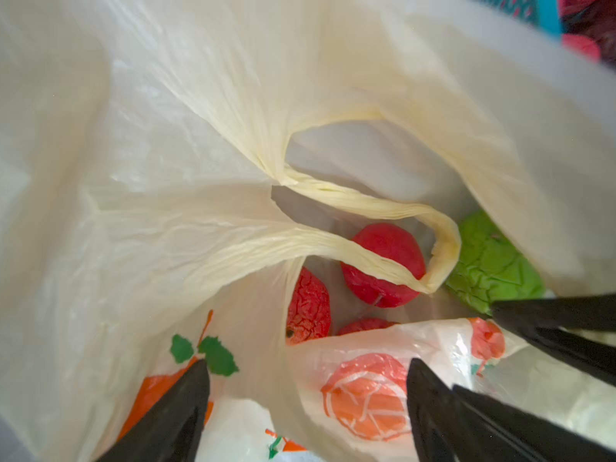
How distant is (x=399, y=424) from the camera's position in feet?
0.449

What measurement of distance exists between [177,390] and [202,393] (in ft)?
0.047

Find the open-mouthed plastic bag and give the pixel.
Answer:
(149, 200)

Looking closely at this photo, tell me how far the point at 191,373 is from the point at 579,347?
0.491ft

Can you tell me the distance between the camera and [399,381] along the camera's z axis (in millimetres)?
145

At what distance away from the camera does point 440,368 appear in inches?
6.11

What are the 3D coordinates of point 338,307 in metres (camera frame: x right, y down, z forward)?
(0.025, 0.058, 0.212)

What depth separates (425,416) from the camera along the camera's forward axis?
0.082 m

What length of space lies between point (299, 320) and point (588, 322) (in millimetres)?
136

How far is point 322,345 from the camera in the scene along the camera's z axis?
148 millimetres

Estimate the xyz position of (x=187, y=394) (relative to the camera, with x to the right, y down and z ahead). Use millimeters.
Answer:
(-37, 46, 80)

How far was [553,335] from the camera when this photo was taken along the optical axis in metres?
0.110

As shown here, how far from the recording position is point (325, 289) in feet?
0.629

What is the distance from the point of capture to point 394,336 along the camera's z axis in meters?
0.154

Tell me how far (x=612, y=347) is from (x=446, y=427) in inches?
3.44
